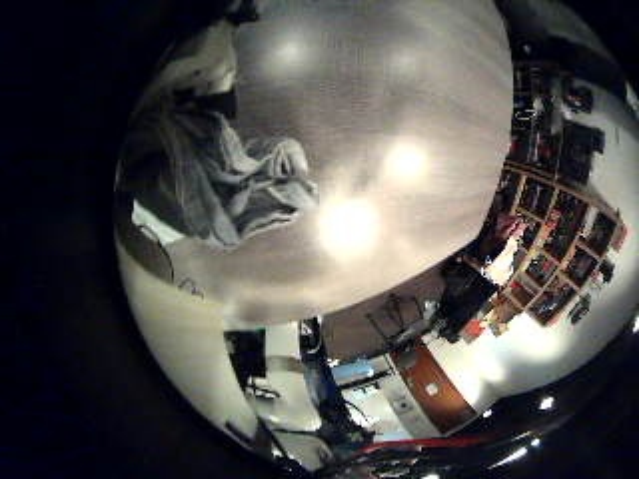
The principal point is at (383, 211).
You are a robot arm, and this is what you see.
Input: The spot at 494,166 and the spot at 488,290: how much farther off is the second one? (Unit: inches)
Output: Roughly 56.4 inches farther from the camera.
Input: Which is closer to the camera if you compare the spot at 276,276 and the spot at 512,186?
Output: The spot at 276,276 is the nearer one.
Input: Which of the spot at 380,248 or the spot at 438,298 is the shorter distance from the camera?
Output: The spot at 380,248, it seems.
Input: How far back from the lens is the spot at 350,218? (Unit: inches)
Output: Its depth is about 7.2 inches.
Input: What distance is there between the spot at 488,290 and the spot at 380,248? (Unit: inches)
Output: 92.7 inches
Input: Please estimate how far the spot at 350,218 lies from the spot at 494,166. (Unit: inches)
Output: Somewhere around 11.8 inches.
